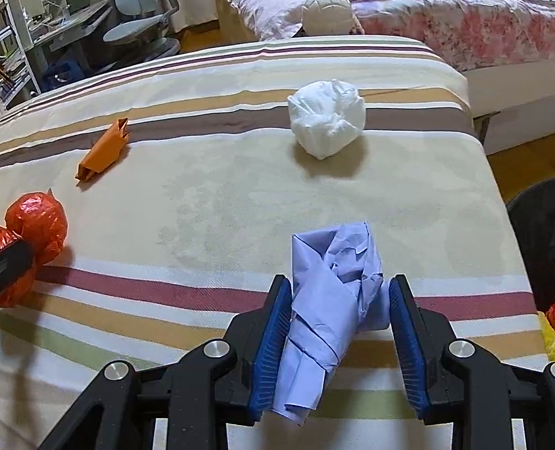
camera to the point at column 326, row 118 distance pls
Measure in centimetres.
18.5
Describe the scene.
A black gripper with two dark blue fingertips reaches over a table covered with a striped cloth, around a crumpled pale blue item. A crumpled white ball, a small folded orange piece and a crumpled orange-red item also lie on the table. Part of a chair and a floral fabric can be seen in the background.
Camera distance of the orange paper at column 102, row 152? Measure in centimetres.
23.5
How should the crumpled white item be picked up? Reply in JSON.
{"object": "crumpled white item", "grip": "pinch gently from both sides", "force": "light", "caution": "avoid crushing it further"}
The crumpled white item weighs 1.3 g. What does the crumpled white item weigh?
1.3 g
